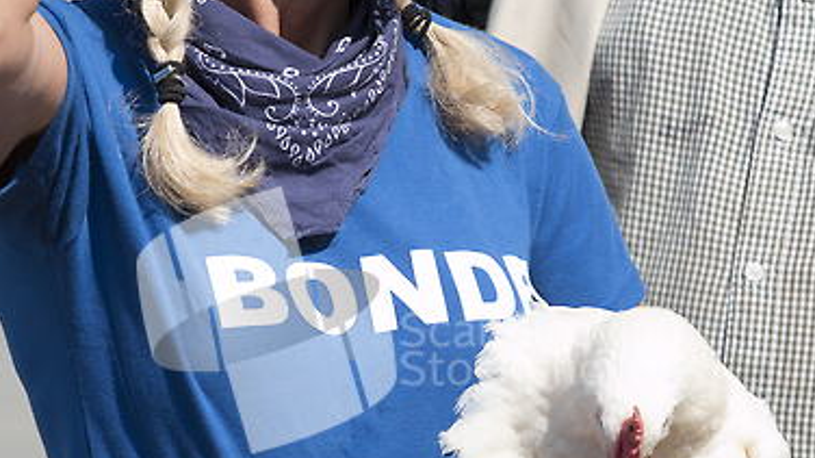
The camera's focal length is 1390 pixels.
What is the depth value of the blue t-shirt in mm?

978

